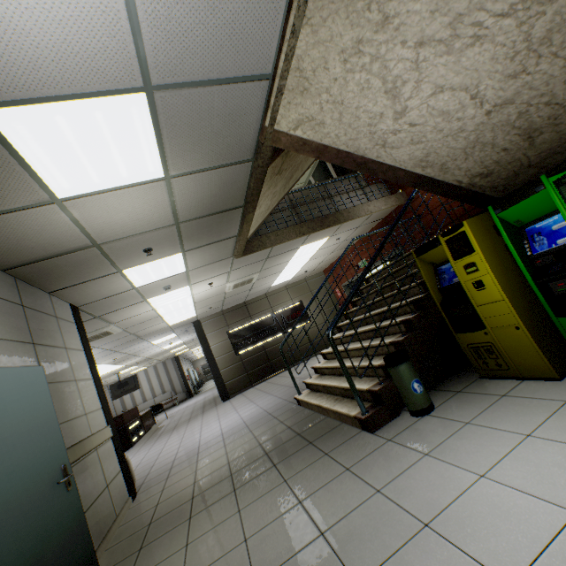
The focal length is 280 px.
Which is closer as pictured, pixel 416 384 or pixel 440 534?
pixel 440 534

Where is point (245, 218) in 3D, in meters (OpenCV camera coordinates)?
(-0.59, -1.00, 4.43)

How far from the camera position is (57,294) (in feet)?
14.2

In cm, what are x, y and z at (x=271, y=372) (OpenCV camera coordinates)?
(-48, 362, 1140)

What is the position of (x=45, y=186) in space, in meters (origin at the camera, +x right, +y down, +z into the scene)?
(-2.03, -0.83, 2.42)

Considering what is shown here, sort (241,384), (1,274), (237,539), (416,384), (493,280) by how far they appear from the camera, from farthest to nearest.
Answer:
(241,384) → (1,274) → (416,384) → (493,280) → (237,539)

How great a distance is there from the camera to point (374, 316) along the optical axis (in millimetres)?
4750

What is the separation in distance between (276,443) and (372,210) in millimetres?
5761

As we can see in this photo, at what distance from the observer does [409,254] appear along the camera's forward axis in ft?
16.8

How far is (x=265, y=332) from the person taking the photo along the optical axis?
38.6 ft

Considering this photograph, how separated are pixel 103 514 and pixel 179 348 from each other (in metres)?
15.0

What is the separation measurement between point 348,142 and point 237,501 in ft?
12.5

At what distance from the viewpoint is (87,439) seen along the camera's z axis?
3.59 m

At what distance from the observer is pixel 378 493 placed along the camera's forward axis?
2.07 m

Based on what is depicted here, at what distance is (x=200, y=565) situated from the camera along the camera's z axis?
217 cm

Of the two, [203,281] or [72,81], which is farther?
[203,281]

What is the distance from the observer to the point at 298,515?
2240 mm

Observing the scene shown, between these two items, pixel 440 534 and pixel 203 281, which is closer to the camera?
pixel 440 534

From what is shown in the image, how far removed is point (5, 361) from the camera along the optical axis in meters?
2.74

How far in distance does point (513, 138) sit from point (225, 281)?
6.45m

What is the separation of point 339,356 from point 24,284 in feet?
13.3

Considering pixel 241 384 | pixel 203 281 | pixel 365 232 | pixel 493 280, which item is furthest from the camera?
pixel 241 384

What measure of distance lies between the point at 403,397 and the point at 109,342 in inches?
339
